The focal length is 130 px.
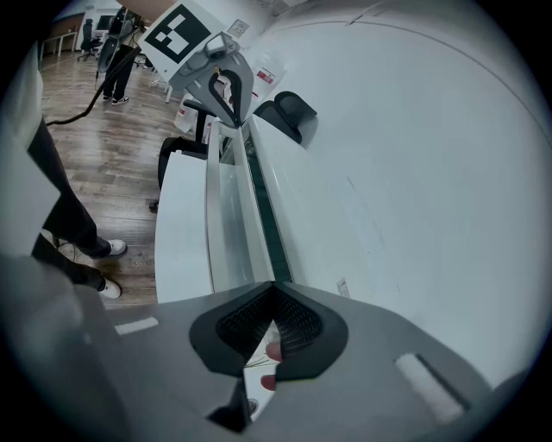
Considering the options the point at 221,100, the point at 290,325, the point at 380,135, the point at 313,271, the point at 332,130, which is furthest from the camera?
the point at 332,130

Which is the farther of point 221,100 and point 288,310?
point 221,100

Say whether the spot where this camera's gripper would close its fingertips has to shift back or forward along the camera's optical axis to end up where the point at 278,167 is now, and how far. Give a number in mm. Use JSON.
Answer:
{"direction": "forward", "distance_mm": 73}

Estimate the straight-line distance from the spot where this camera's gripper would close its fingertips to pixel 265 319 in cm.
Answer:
3.5

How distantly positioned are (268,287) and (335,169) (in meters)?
0.629

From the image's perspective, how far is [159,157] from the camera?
0.650 m

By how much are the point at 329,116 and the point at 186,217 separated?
833 millimetres

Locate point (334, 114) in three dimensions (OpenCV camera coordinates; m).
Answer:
(0.328, -0.571, 0.573)

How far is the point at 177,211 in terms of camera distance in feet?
0.998

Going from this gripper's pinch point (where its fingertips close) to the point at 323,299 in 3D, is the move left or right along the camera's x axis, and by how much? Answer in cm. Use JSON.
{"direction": "right", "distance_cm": 3.8}

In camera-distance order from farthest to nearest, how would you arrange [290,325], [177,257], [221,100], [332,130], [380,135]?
[332,130] > [380,135] > [177,257] > [221,100] > [290,325]

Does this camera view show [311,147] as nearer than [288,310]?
No

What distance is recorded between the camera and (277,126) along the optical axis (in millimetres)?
726

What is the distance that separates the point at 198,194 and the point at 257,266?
0.347 meters

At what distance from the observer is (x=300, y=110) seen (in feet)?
2.131

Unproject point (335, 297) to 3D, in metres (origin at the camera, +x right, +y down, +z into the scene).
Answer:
(0.040, 0.053, 0.073)

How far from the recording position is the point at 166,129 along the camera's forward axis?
1196 millimetres

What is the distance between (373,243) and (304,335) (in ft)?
1.739

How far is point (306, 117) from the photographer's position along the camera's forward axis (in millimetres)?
630

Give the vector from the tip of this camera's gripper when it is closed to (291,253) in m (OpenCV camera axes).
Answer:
(0.024, -0.015, 0.026)

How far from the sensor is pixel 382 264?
15.98 inches

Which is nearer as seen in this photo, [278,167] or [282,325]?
[282,325]

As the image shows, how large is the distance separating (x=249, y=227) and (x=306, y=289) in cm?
8.5

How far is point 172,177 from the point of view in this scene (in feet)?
1.094

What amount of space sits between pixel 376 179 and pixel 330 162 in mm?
233

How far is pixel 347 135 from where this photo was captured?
0.530 m

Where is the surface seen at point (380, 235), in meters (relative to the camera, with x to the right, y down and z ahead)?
(0.413, 0.070, 0.424)
